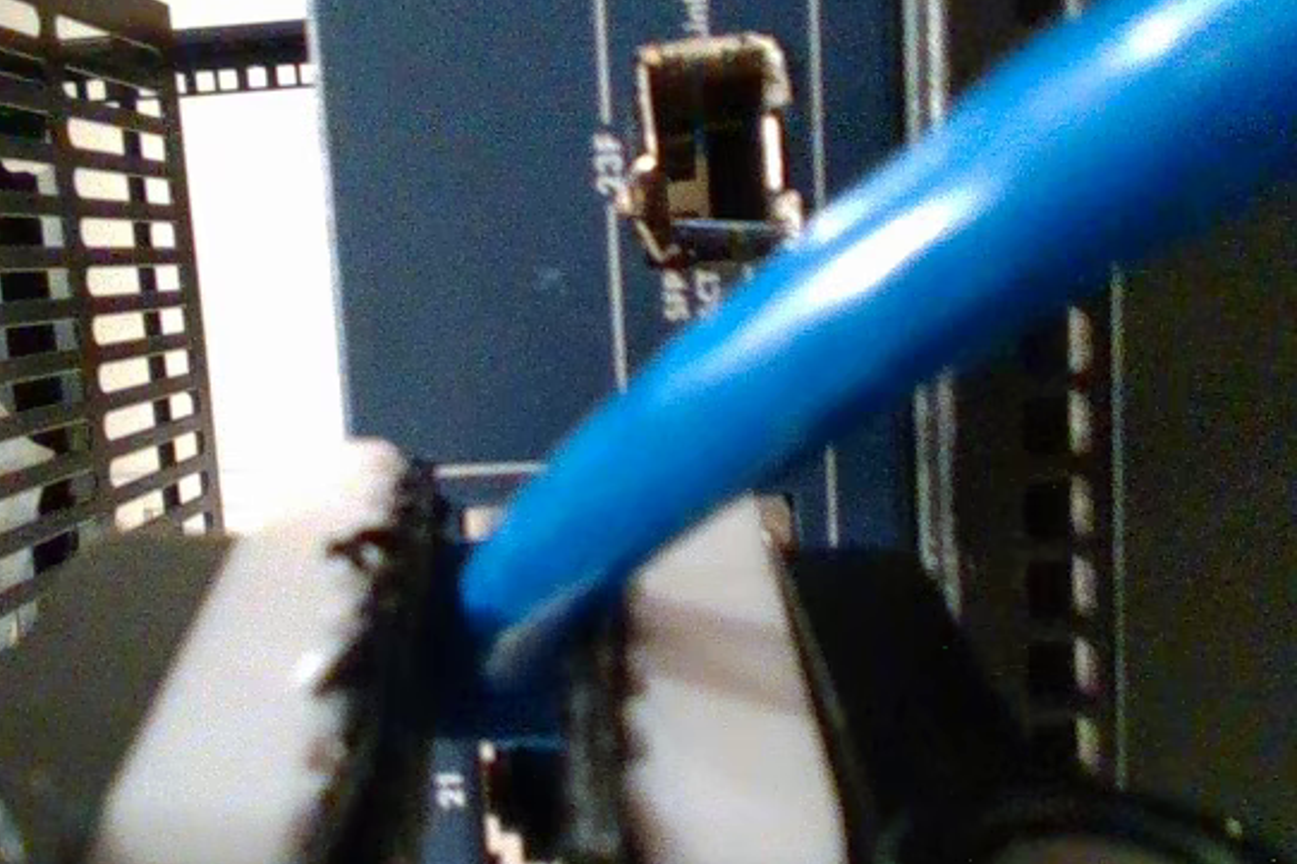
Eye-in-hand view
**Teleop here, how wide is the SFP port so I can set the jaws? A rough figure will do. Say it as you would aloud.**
One centimetre

